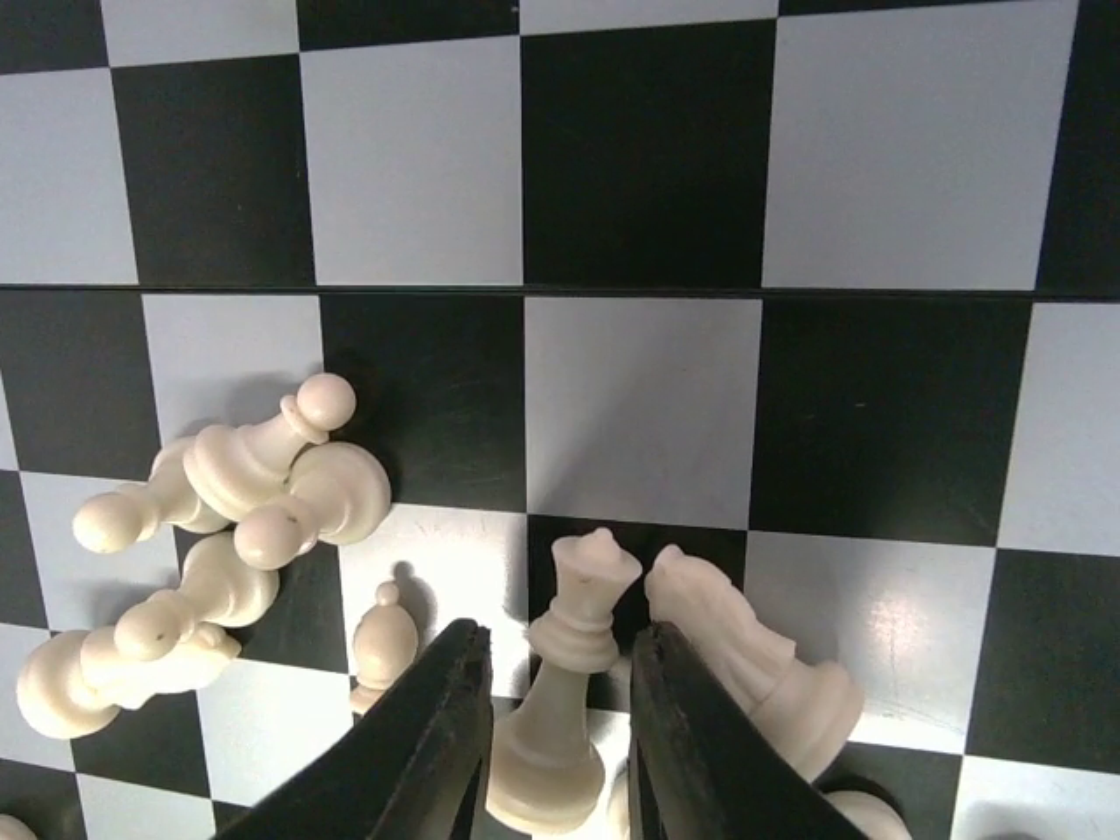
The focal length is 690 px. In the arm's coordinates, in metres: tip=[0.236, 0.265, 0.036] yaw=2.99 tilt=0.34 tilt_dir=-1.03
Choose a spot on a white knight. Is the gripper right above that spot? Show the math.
White knight: at (755, 672)
Spot straight below the gripper: (569, 649)
Offset right in the picture ≈ 0.025 m
Offset up in the picture ≈ 0.003 m
Picture right, in the arm's axes = (cos(yaw), sin(yaw)) = (cos(2.99), sin(2.99)) = (-0.989, 0.151)
Picture up, in the arm's axes = (-sin(yaw), cos(yaw)) = (-0.151, -0.989)
Move = offset right × picture right + offset up × picture up = 0.025 × (-0.989, 0.151) + 0.003 × (-0.151, -0.989) = (-0.025, 0.001) m
Goal = tip + move = (0.236, 0.265) + (-0.025, 0.001) = (0.211, 0.266) m
Distance to move = √((-0.025)² + 0.001²) = 0.025 m
Lined up (within 0.02 m)? 0.025 ≥ 0.02, so no
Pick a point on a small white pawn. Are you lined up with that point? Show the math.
Small white pawn: at (384, 639)
Spot straight below the gripper: (569, 649)
Offset right in the picture ≈ -0.028 m
Offset up in the picture ≈ -0.001 m
Picture right, in the arm's axes = (cos(yaw), sin(yaw)) = (cos(2.99), sin(2.99)) = (-0.989, 0.151)
Picture up, in the arm's axes = (-sin(yaw), cos(yaw)) = (-0.151, -0.989)
Move = offset right × picture right + offset up × picture up = -0.028 × (-0.989, 0.151) + (-0.001) × (-0.151, -0.989) = (0.028, -0.003) m
Goal = tip + move = (0.236, 0.265) + (0.028, -0.003) = (0.264, 0.262) m
Distance to move = √(0.028² + (-0.003)²) = 0.028 m
Lined up (within 0.02 m)? 0.028 ≥ 0.02, so no
